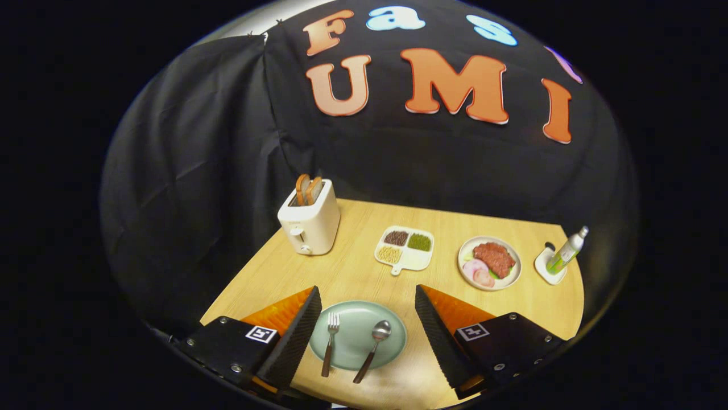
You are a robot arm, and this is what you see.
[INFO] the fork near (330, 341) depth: 11.7 in
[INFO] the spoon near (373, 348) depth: 11.3 in
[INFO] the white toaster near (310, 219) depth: 18.2 in
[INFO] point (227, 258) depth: 29.9 in
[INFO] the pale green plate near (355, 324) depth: 13.6 in
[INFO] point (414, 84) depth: 18.3 in
